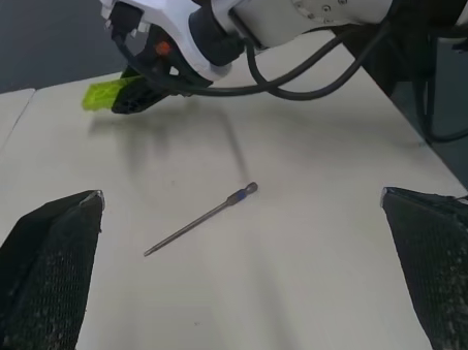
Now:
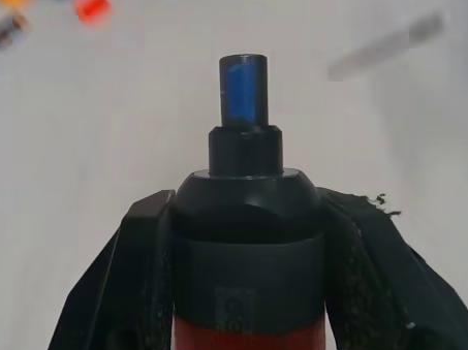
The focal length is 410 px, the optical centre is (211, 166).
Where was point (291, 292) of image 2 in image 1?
on the gripper
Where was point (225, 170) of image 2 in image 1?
moved
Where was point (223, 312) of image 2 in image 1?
moved
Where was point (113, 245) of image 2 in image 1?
on the gripper
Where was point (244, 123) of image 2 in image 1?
moved
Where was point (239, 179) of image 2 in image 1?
moved
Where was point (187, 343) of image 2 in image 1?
on the gripper
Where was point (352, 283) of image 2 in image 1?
on the gripper
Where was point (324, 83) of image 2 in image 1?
[139, 236]
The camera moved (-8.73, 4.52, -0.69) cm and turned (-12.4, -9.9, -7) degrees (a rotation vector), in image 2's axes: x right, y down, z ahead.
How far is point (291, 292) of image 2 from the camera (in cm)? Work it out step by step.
Match in image 1: it moves with the camera, so can't triangulate
Estimated depth ≈ 8.0 cm
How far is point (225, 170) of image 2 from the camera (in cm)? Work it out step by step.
Match in image 1: it moved, so can't triangulate
Estimated depth ≈ 8.6 cm
